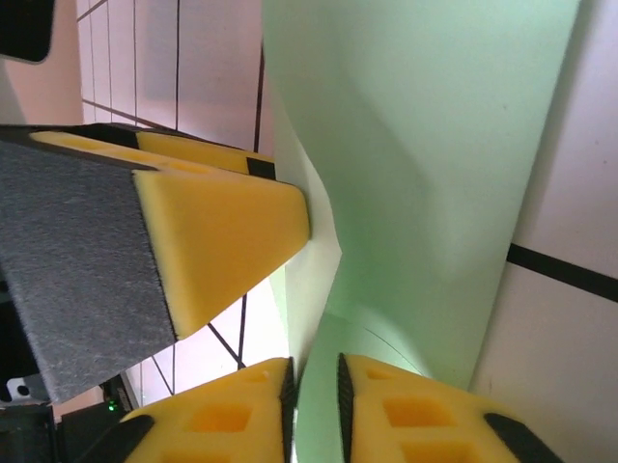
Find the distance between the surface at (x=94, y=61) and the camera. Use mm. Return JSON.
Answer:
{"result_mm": 432}
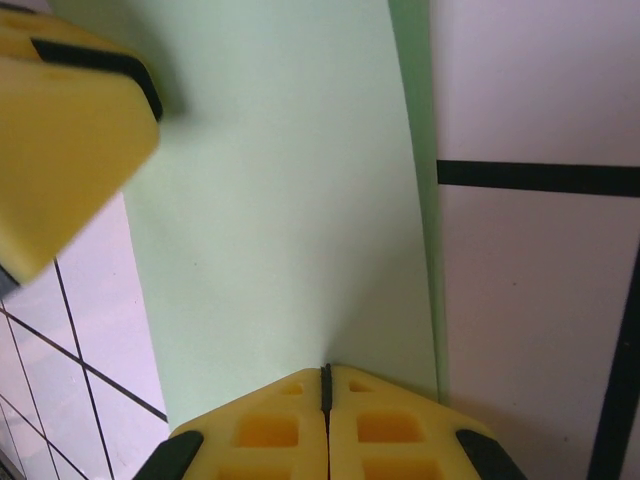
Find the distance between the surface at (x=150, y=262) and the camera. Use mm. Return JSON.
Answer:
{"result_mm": 126}
